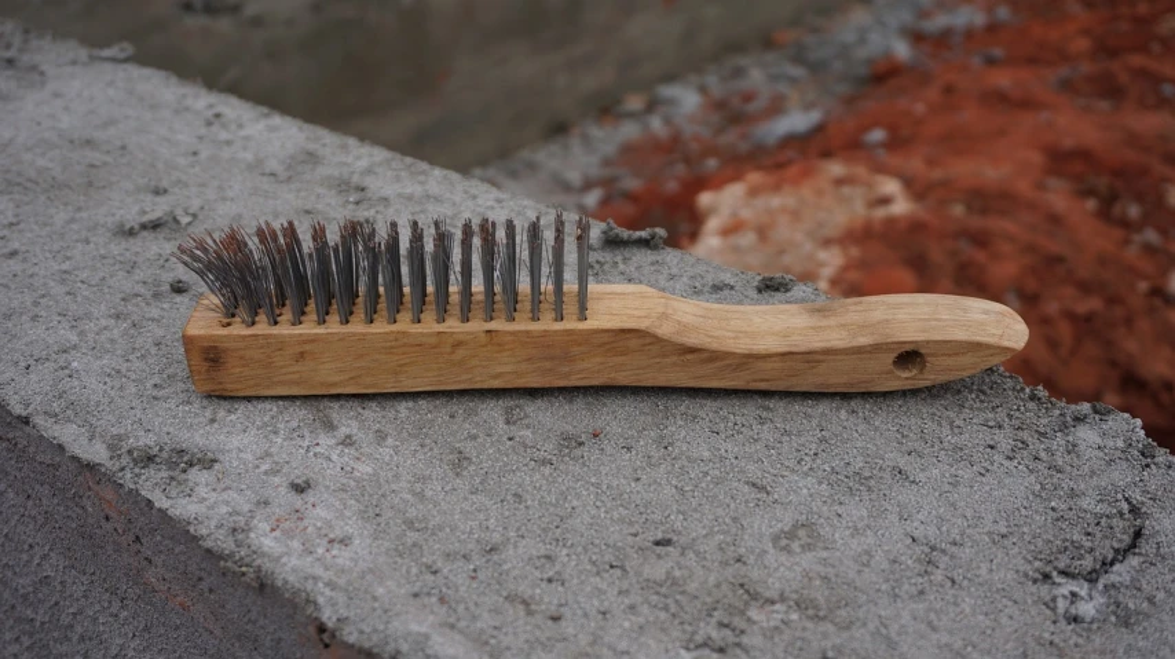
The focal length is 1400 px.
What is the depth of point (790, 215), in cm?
88.1
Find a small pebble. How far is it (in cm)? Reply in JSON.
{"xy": [787, 127], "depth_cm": 105.9}
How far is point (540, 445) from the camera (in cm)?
47.6
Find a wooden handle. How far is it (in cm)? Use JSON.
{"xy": [610, 347], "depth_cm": 48.0}
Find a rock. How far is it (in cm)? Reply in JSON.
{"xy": [794, 218], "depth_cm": 87.8}
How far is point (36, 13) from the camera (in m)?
0.741
